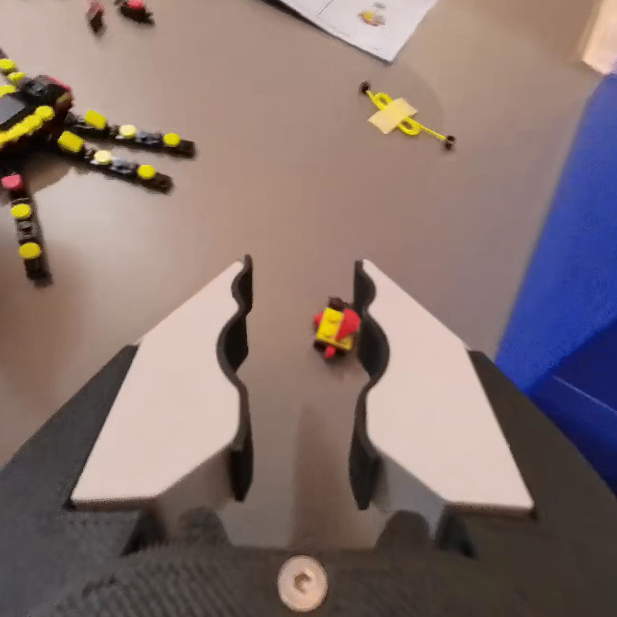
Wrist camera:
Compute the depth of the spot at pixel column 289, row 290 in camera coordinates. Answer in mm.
211 mm
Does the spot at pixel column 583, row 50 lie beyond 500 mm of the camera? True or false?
false
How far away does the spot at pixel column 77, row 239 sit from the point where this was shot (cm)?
20.3 cm
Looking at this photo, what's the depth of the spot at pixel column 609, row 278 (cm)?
13.3 cm
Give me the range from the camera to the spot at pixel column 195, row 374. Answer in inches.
3.4 in
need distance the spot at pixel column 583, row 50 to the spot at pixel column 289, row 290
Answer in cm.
33.2 cm
